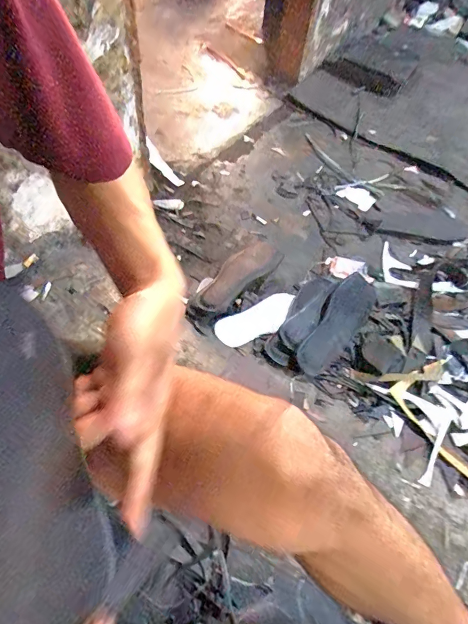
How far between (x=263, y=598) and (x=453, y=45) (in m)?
2.12

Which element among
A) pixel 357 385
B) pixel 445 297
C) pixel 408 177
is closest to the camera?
pixel 357 385

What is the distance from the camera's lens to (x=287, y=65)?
1574 millimetres

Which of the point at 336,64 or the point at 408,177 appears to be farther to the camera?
the point at 336,64

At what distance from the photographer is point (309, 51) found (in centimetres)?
146.3

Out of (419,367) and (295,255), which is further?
(295,255)

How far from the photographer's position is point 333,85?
1479mm

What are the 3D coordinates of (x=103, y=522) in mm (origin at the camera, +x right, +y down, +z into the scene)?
(-69, 112, 211)

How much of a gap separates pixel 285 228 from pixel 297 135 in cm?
38.9

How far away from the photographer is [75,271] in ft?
2.53

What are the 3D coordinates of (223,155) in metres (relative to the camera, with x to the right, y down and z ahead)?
(-0.031, -0.447, 1.139)

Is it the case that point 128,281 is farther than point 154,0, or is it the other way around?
point 154,0

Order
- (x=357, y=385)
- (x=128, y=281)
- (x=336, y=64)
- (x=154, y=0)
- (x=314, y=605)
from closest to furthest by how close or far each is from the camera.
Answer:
(x=128, y=281) < (x=314, y=605) < (x=357, y=385) < (x=336, y=64) < (x=154, y=0)

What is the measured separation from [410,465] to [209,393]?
0.53m

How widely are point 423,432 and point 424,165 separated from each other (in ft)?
2.65

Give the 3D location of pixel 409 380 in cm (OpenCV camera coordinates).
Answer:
(33.2, 12.8, 75.2)

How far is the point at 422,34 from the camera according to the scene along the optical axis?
5.444ft

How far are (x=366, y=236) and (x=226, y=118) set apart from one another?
60.5cm

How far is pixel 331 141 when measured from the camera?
1218mm

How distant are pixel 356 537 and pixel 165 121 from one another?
1274mm

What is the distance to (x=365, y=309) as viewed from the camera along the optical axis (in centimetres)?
84.7

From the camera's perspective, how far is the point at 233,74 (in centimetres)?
142.8

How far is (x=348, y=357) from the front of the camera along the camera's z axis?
30.33 inches
